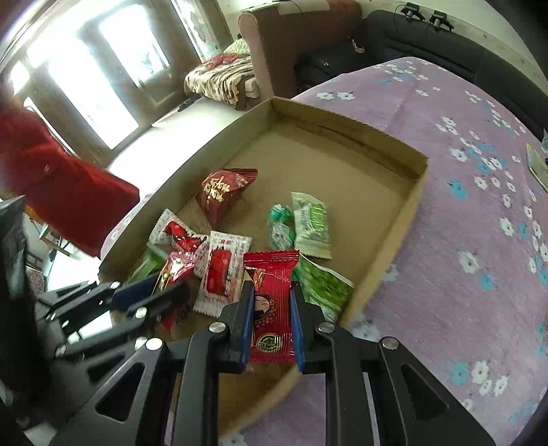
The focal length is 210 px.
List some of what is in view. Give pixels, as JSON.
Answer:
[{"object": "purple flowered tabletop", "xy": [480, 223]}]

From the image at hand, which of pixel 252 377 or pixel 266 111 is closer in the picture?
pixel 252 377

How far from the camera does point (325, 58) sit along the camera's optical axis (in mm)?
869

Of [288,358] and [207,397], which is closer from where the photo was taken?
[207,397]

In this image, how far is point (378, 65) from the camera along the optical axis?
1.059 feet

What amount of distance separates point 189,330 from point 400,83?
501 millimetres

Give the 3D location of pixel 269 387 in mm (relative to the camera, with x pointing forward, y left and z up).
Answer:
(132, 1, -120)

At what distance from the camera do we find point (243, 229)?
19.8 centimetres

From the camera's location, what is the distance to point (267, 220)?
0.20 meters

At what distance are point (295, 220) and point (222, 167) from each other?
0.404 ft

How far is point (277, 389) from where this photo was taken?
0.389ft

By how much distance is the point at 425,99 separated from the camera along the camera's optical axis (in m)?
0.24

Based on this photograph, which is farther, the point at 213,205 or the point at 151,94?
the point at 151,94

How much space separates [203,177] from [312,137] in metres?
0.14

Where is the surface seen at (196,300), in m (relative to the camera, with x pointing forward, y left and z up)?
(0.168, 0.064, -0.059)

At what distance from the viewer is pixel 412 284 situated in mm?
145

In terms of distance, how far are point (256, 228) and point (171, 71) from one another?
2989 mm

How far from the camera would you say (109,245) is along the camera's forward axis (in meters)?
0.25
